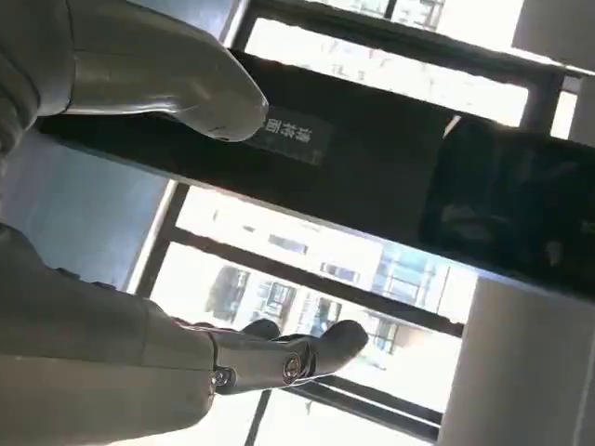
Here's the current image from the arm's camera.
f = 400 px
How far away from the viewer does pixel column 577, row 370 sit? Measure in m. Answer in JSON.
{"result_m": 2.12}

Range to pixel column 171, row 214? Measure in m. Answer in JSON.
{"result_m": 2.61}

Where along the depth axis is pixel column 286, row 224, counting from the camera? Measure in m. Answer in JSON.
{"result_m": 2.67}

Pixel column 491, row 313 or pixel column 441, row 119: which one is farther away from the camera? Answer in JSON.
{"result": "pixel column 491, row 313"}

please estimate depth for pixel column 488, row 248
Measure in m. Answer in JSON.
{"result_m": 0.38}

